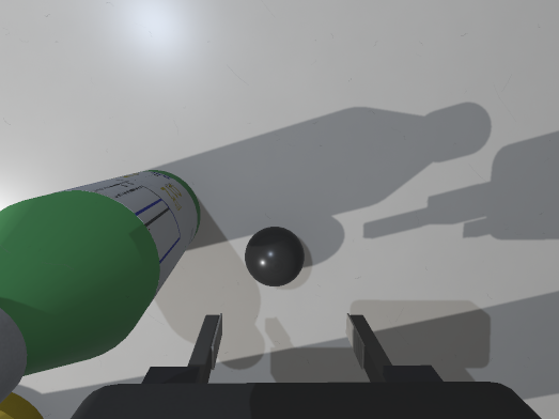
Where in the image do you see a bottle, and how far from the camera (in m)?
(19, 303), 0.091 m

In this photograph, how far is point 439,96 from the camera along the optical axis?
249 mm

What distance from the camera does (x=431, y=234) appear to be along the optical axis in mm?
267

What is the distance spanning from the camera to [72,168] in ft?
0.795

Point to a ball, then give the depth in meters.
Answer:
(274, 257), 0.221 meters

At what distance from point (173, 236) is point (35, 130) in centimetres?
14.3

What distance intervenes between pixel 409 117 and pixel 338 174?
6.3 cm

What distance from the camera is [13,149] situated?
23.8 centimetres

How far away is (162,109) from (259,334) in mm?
175

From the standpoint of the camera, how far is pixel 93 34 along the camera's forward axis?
228 millimetres

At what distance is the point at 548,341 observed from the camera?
0.948 ft

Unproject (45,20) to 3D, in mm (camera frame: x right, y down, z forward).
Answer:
(-146, -118, 225)

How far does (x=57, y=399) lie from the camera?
0.892 feet

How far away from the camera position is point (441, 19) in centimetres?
24.0

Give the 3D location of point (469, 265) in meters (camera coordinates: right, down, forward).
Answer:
(0.143, 0.042, 0.273)
